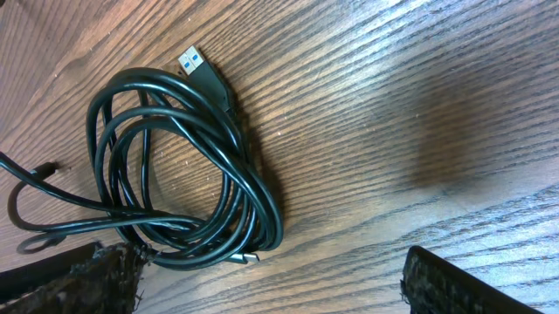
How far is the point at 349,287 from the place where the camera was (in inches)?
5.91

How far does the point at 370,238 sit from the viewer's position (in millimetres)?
137

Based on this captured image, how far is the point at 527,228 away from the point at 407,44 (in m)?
0.083

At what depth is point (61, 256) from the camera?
6.04 inches

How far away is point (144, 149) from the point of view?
0.618 ft

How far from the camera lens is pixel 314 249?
0.505ft

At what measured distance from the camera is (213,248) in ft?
0.526

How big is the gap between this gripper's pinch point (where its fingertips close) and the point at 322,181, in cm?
5.5

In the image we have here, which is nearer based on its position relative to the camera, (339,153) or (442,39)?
(442,39)

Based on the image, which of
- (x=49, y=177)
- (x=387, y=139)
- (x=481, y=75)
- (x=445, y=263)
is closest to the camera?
(x=445, y=263)

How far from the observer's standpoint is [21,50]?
232mm

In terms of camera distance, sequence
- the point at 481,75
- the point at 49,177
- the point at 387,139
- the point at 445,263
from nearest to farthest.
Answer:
the point at 445,263
the point at 481,75
the point at 387,139
the point at 49,177

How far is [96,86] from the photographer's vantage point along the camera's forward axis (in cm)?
20.0

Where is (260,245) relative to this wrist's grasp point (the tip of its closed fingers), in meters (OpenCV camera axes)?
(-0.009, 0.014, 0.058)

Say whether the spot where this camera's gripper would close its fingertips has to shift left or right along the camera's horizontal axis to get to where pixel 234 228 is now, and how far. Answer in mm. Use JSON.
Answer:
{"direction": "left", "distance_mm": 24}

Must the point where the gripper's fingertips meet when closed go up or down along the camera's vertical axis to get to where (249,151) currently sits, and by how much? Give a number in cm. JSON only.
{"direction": "up", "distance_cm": 3.7}

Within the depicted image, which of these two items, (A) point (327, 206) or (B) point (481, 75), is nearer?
(B) point (481, 75)

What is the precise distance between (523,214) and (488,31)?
0.068 metres

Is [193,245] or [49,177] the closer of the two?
[193,245]

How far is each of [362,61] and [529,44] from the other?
5.3cm

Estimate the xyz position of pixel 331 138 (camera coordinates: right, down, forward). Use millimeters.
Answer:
(25, -8, 131)

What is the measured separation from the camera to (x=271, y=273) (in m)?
0.174

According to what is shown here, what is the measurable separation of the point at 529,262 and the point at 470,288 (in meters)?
0.070

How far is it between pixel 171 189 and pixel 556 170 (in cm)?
19.6

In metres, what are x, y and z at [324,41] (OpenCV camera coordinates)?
(0.020, -0.049, 0.120)

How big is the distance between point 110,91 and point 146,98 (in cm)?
2.8

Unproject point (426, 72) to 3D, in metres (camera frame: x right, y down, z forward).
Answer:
(0.057, -0.031, 0.107)
